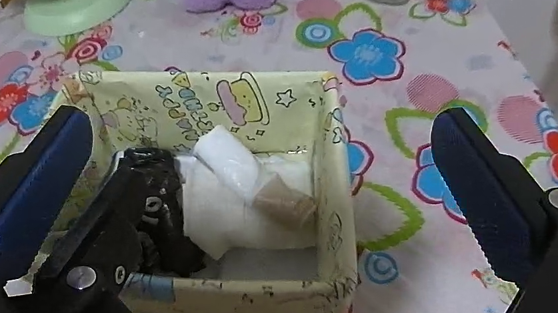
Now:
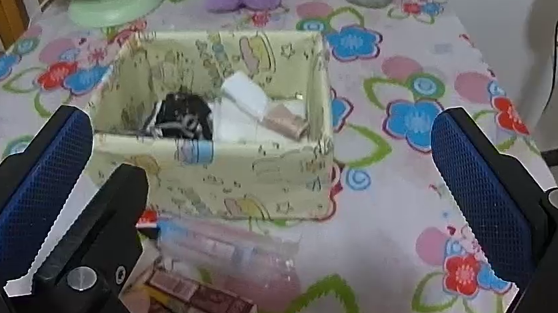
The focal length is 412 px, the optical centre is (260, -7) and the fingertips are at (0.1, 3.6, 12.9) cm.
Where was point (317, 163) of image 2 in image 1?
[330, 305]
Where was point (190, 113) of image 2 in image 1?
[152, 189]
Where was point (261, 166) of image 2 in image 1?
[248, 309]
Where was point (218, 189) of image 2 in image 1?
out of view
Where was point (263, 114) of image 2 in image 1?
[253, 194]
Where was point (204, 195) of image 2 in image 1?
out of view
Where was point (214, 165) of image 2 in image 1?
[179, 303]
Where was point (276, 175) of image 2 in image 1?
out of view
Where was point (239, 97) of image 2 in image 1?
[219, 168]
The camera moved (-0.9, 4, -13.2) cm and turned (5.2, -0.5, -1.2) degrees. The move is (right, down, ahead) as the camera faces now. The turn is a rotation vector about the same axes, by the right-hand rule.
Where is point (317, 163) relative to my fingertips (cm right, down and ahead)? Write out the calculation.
Match in image 1: (330, 305)
Lens distortion: too large to triangulate
Depth ≈ 26.7 cm
Right of the camera ≈ 3.9 cm
Down from the camera ≈ 11.8 cm
Offset = (right, down, depth) - fingertips = (3.9, 11.8, 26.7) - (0.1, 3.6, 12.9) = (3.8, 8.2, 13.8) cm
If I closed now, would that point be between the fingertips? no
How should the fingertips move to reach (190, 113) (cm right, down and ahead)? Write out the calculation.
Match in image 1: (152, 189)
Lens distortion: too large to triangulate
Depth ≈ 37.0 cm
Right of the camera ≈ -6.6 cm
Down from the camera ≈ 11.2 cm
Offset = (right, down, depth) - fingertips = (-6.6, 11.2, 37.0) - (0.1, 3.6, 12.9) = (-6.7, 7.6, 24.1) cm
If I closed now, would that point be between the fingertips? no
